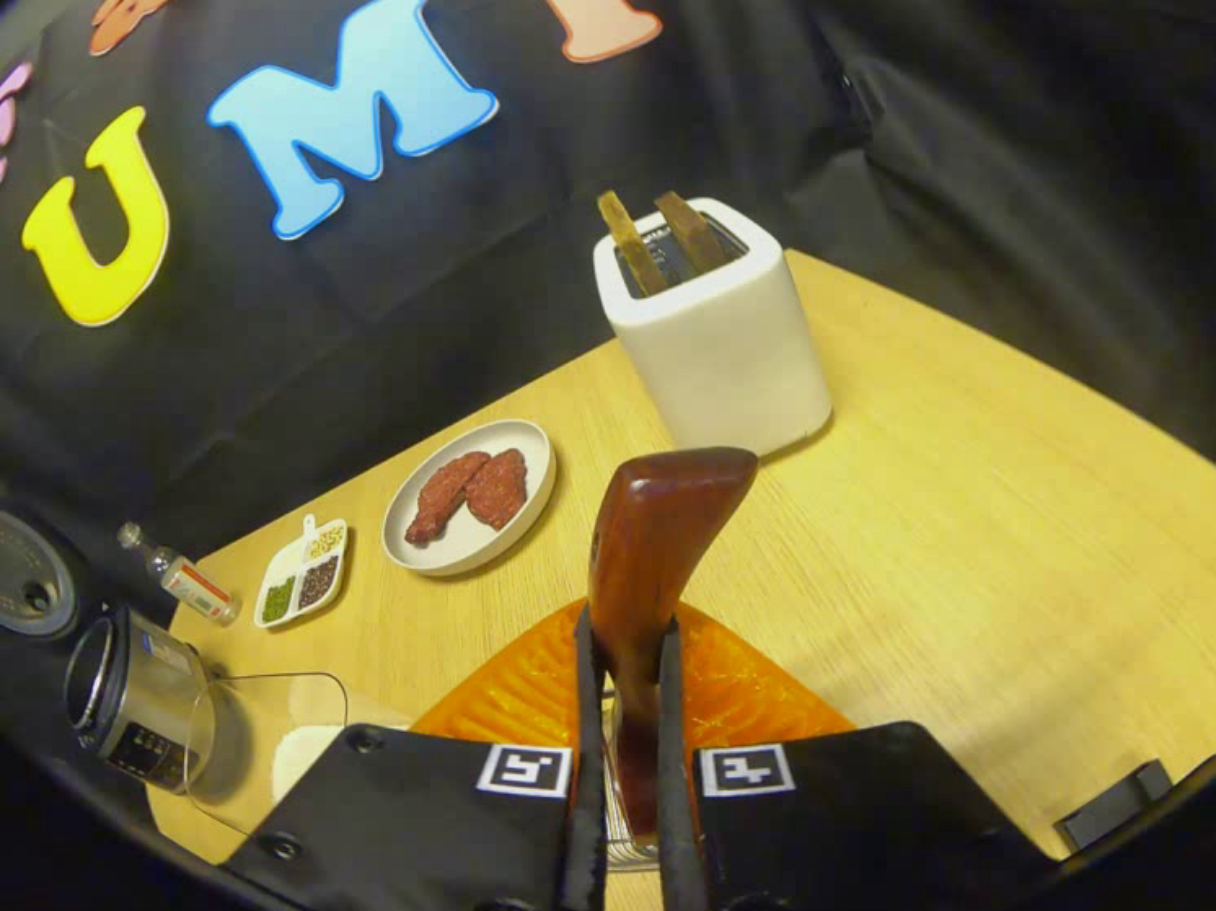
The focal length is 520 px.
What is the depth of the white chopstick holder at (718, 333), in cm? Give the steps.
Actual span ≈ 11.4 cm
Edges: (625, 348), (795, 287)
Span in the image = sqrt((795 - 625)^2 + (348 - 287)^2) = 181 px
Depth = focal length * actual span / span in the image = 520 * 11.4 / 181 = 32.8 cm
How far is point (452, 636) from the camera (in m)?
0.367
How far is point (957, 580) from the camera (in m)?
0.234
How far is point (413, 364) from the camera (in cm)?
73.7
